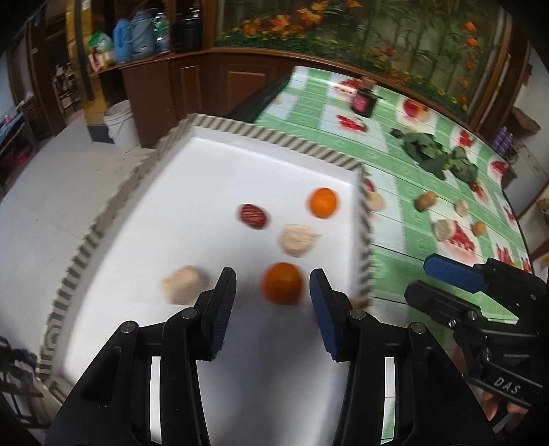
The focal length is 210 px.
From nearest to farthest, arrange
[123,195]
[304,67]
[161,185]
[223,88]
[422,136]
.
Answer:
[123,195]
[161,185]
[422,136]
[304,67]
[223,88]

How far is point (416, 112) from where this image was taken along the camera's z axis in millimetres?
420

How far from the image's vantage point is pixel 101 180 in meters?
1.173

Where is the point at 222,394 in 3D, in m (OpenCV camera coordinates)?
(-0.036, 0.122, 0.111)

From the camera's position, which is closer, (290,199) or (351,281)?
(351,281)

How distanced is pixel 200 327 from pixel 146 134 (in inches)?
66.66

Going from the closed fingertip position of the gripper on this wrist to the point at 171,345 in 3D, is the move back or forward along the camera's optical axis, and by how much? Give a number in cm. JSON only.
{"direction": "back", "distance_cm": 7.3}

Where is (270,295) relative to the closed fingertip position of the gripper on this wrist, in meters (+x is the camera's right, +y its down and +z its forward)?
(-0.001, 0.017, 0.015)

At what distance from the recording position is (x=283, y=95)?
1.333 feet

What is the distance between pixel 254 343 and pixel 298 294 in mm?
49

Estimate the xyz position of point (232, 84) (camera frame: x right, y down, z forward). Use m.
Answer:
(-0.246, -0.869, 1.089)

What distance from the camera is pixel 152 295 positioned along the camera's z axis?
0.142 meters

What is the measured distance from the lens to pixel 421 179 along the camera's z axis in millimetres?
295

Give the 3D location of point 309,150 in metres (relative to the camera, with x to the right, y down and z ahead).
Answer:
(0.044, -0.087, 0.235)

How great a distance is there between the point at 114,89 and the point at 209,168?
1859mm

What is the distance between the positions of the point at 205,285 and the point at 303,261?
8.6cm

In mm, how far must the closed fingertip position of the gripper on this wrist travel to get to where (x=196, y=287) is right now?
55

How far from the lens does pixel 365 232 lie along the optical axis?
0.182m

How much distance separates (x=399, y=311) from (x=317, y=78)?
558 mm

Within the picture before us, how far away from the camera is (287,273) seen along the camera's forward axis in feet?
0.485

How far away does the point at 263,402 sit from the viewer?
0.112m

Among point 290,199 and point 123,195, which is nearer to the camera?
point 123,195

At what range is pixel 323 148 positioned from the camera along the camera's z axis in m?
0.230

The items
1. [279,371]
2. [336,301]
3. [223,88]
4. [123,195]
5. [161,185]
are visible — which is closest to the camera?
[336,301]

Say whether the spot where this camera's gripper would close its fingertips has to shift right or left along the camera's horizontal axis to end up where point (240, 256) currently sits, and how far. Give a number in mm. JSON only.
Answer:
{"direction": "left", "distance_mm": 27}

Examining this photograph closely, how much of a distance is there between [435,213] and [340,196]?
0.557 feet
